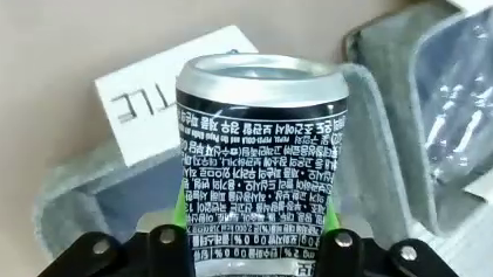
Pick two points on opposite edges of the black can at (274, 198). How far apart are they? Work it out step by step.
Physical size ≈ 4.0 cm
Endpoints: (182, 192), (330, 202)
Size in pixels = √((330 − 182)² + (202 − 192)²) = 148 px
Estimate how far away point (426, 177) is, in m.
0.357
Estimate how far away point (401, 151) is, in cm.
36.9
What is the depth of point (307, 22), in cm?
40.8
